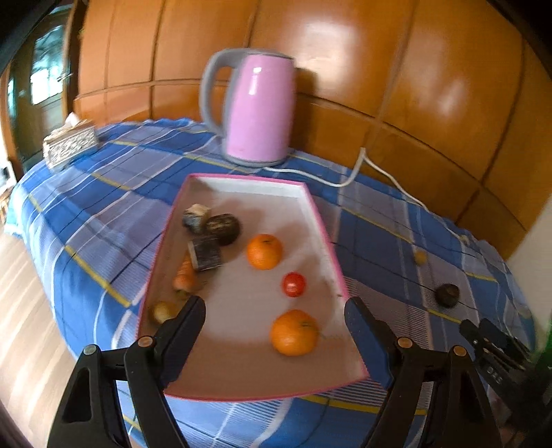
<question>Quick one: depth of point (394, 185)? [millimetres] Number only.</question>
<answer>487</answer>
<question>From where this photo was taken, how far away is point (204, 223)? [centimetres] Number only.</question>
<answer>24.3</answer>
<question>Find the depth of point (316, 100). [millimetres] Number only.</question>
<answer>450</answer>
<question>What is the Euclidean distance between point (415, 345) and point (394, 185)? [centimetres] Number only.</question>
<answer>53.2</answer>
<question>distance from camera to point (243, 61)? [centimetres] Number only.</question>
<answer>27.3</answer>
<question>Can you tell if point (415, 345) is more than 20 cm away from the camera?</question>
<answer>no</answer>
